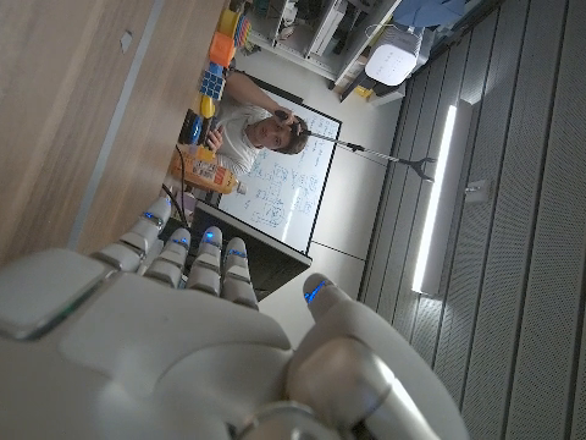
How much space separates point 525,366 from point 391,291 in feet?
2.910

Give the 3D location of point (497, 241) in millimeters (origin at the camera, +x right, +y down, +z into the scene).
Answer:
(1053, 107, 1588)

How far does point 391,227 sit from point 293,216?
0.855m

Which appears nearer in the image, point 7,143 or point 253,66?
point 7,143

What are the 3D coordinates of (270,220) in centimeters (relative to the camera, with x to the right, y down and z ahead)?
(-18.3, 0.6, 202.3)

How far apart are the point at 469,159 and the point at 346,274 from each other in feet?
3.846

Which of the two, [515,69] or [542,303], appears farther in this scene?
[515,69]

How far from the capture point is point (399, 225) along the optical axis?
2.301 meters

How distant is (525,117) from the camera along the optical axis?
1.672 meters

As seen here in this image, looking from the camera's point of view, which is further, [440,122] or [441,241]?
[440,122]

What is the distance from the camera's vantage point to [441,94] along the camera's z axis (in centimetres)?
233.6

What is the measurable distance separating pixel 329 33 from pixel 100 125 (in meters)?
2.274

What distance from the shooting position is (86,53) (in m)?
0.168

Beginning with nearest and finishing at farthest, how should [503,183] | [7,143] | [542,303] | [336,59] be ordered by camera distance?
[7,143], [542,303], [503,183], [336,59]

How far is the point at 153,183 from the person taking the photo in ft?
1.423

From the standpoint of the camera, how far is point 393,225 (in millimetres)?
2361

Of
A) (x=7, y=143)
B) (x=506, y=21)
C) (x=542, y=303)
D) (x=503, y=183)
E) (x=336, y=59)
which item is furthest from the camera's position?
(x=336, y=59)

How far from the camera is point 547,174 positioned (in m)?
1.485

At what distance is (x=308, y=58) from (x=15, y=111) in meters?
2.502

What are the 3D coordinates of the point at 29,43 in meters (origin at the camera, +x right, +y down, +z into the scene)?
(-0.134, -0.083, 0.122)

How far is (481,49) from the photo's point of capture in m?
2.108

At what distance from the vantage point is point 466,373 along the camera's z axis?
149.4 centimetres

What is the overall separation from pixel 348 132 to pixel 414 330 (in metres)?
1.577
